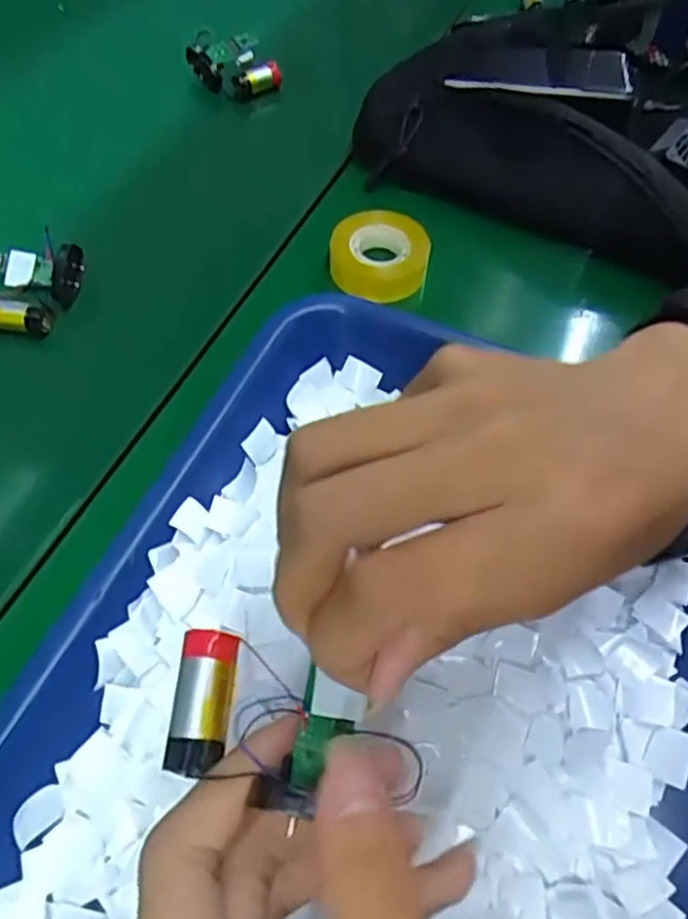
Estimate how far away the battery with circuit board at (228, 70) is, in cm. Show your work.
Edges: (188, 66), (280, 66)
True size: about 6.7 cm
Size in pixels = 280 - 188 = 92 px
Focal length: about 640 px
Depth = focal length * true size / size in pixels = 640 * 6.7 / 92 = 46.6 cm
